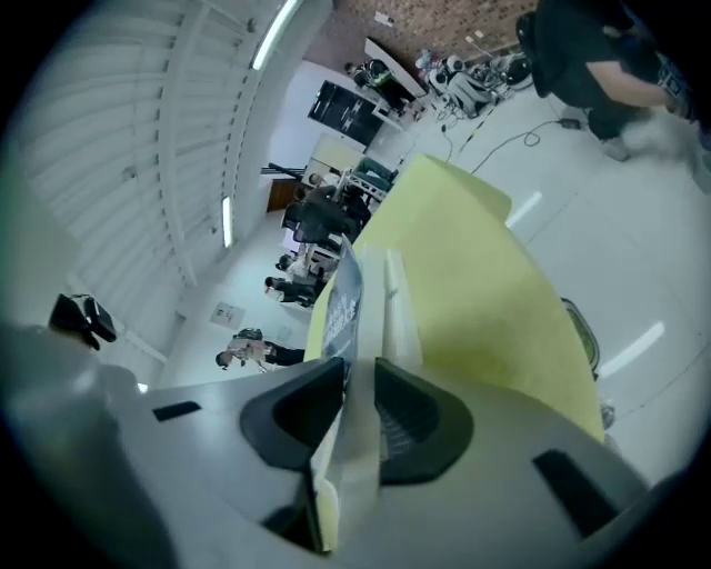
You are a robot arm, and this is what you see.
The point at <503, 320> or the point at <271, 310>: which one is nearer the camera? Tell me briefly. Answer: The point at <503, 320>, it seems.
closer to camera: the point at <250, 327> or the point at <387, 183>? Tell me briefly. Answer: The point at <387, 183>, it seems.
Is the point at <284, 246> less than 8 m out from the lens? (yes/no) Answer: Yes
